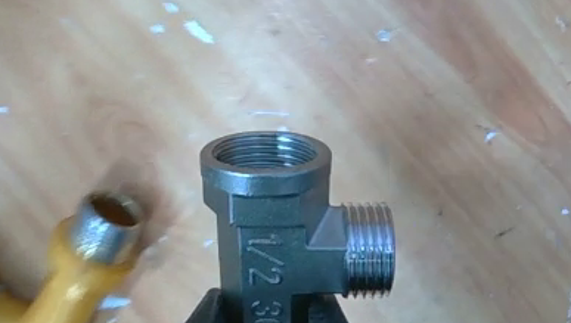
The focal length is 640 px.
* **the point at 220,81 camera range:** 19.3 cm
* **the point at 179,127 z distance from camera:** 20.0 cm
* **depth at the point at 466,286:** 18.5 cm
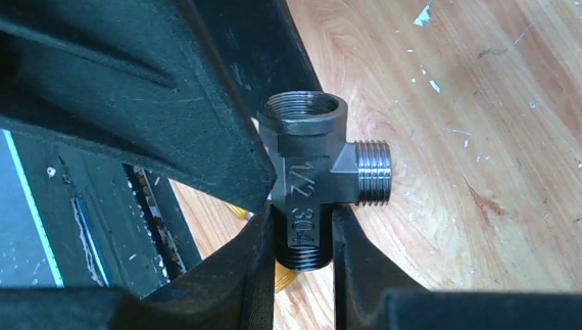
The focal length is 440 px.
* **the point at 153,12 camera range:** 9.7 cm
* **the point at 283,234 z distance from camera:** 11.1 cm
* **depth at the point at 252,285:** 8.0 cm
